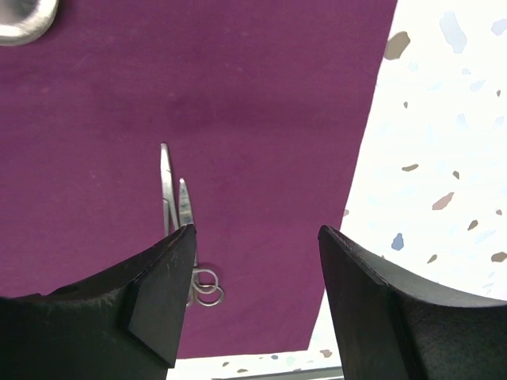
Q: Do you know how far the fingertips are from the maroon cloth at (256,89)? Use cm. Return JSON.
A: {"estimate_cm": 10.3}
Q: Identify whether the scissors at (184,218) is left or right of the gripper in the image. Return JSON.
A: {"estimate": "left"}
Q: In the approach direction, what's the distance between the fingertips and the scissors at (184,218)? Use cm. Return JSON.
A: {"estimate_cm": 6.1}
